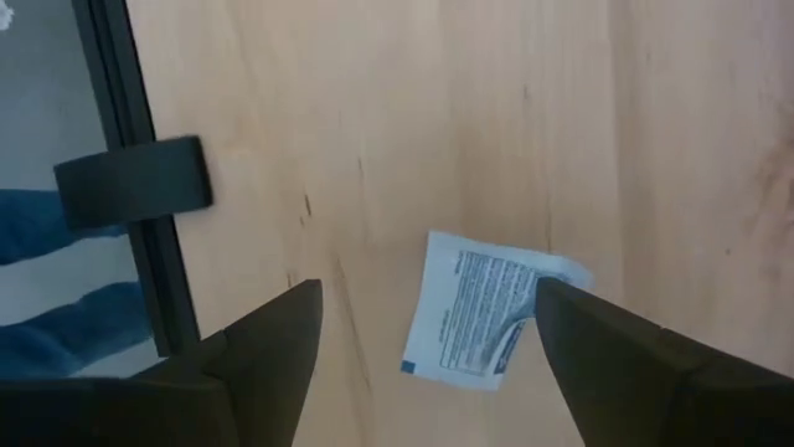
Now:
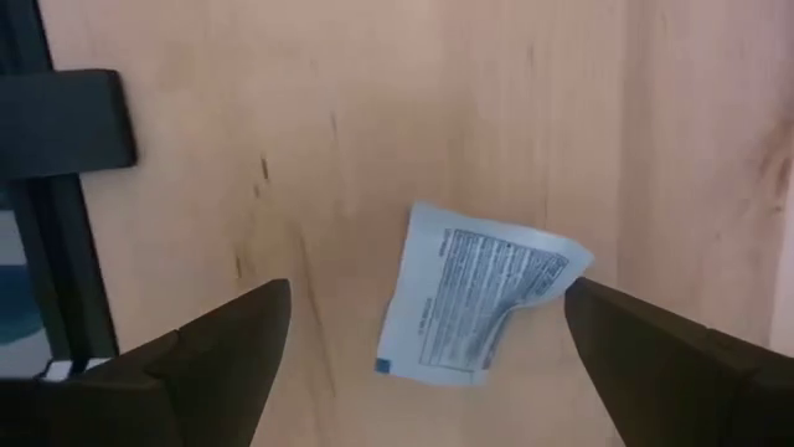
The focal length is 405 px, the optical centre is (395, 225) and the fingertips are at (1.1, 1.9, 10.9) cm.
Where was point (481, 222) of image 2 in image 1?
[490, 247]
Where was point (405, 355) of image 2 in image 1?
[427, 359]
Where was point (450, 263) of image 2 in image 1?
[465, 280]
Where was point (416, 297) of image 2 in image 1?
[436, 309]
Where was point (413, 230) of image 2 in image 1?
[431, 252]
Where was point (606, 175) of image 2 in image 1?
[606, 198]
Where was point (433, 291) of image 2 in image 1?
[450, 304]
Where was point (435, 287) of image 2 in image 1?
[451, 301]
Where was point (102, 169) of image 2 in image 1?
[187, 210]
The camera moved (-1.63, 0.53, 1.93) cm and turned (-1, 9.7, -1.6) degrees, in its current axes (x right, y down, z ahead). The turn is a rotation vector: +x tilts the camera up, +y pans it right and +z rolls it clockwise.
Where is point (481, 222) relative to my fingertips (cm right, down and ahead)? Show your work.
In image 1: (490, 247)
Lens distortion: small
With the camera's turn undone = (490, 247) rotated by (1, -9.7, 1.6) degrees = (419, 241)
Parallax in x = 419 - 481 = -62 px
Pixels from centre = 419 - 395 = 24 px
Depth = (focal length * move right - pixels from centre * move ahead) / parallax = (405 * (-1.63) - 24 * 1.93) / (-62) = (-660.15 - 46.32) / (-62) = -706.47 / (-62) = 11.4 cm
Right of the camera = (x - centre x) * depth / focal length = (481 - 395) * 11.4 / 405 = 2.4 cm
Down from the camera = (y - centre y) * depth / focal length = (222 - 225) * 11.4 / 405 = -0.1 cm
Offset = (right, down, depth) - fingertips = (2.4, -0.1, 11.4) - (1.1, 1.9, 10.9) = (1.3, -2.0, 0.5) cm
Between the fingers? maybe
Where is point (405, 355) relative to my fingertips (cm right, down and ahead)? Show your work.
In image 1: (427, 359)
Lens distortion: small
With the camera's turn undone = (427, 359) rotated by (1, -9.7, 1.6) degrees = (355, 351)
Parallax in x = 355 - 405 = -50 px
Pixels from centre = 355 - 395 = -40 px
Depth = (focal length * move right - pixels from centre * move ahead) / parallax = (405 * (-1.63) - (-40) * 1.93) / (-50) = (-660.15 - (-77.2)) / (-50) = -582.95 / (-50) = 11.7 cm
Right of the camera = (x - centre x) * depth / focal length = (405 - 395) * 11.7 / 405 = 0.3 cm
Down from the camera = (y - centre y) * depth / focal length = (355 - 225) * 11.7 / 405 = 3.8 cm
Offset = (right, down, depth) - fingertips = (0.3, 3.8, 11.7) - (1.1, 1.9, 10.9) = (-0.8, 1.9, 0.8) cm
Between the fingers? no
